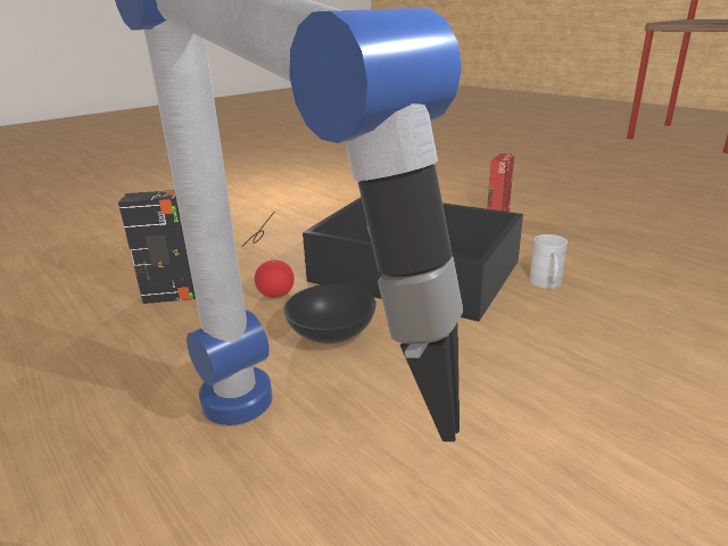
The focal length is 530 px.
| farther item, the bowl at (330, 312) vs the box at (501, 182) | The box. |
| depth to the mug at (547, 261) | 44.0 inches. |
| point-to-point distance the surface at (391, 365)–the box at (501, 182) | 27.3 inches. |
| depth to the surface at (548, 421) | 30.7 inches. |
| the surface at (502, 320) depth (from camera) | 40.7 inches. |
